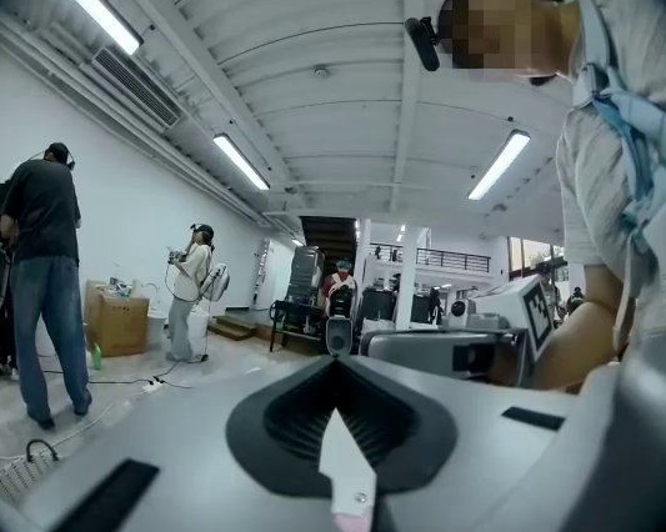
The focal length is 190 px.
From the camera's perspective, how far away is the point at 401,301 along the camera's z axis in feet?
10.327

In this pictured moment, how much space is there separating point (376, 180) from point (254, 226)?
3.488 m

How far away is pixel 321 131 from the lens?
200.8cm

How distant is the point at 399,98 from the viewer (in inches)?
54.41

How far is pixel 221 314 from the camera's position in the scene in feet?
12.836

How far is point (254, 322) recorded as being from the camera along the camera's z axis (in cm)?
372.4

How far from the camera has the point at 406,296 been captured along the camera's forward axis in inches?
123.99

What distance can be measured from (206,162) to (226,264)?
218.6cm

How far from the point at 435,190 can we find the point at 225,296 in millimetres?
4793

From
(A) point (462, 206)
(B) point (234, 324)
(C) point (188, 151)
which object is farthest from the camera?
(B) point (234, 324)

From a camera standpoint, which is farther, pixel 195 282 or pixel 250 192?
pixel 250 192

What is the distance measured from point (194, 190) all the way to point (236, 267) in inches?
81.18

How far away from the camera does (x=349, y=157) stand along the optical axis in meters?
2.422

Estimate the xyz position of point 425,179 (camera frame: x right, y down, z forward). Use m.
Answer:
(1.403, -1.320, 2.541)

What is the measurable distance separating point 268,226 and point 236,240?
2.968 feet

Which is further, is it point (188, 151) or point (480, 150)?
point (188, 151)

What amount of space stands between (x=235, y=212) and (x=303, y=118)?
297.8cm

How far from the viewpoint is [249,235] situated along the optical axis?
466.6 centimetres

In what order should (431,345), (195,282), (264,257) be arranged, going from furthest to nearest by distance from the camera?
(264,257)
(195,282)
(431,345)

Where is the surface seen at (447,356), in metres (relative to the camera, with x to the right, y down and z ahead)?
(0.080, 0.064, 0.112)

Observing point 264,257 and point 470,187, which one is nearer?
point 470,187

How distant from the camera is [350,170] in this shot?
270.0 cm

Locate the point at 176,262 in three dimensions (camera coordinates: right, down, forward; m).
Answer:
(-1.762, -0.032, 1.772)
